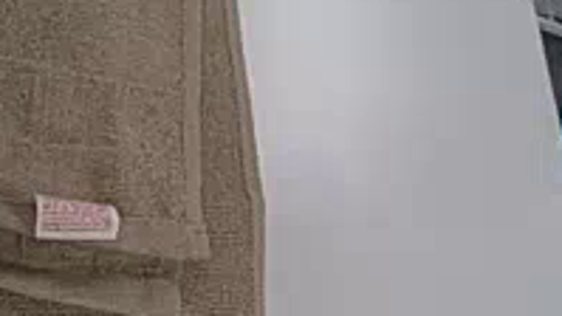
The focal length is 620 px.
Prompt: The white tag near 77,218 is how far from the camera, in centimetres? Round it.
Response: 20cm

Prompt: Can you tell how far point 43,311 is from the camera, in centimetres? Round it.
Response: 20cm

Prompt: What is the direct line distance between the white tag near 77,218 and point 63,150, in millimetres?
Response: 29mm

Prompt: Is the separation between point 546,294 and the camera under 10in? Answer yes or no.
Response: no

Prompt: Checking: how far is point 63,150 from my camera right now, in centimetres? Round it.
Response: 22cm

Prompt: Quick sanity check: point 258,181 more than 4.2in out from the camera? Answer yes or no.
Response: yes

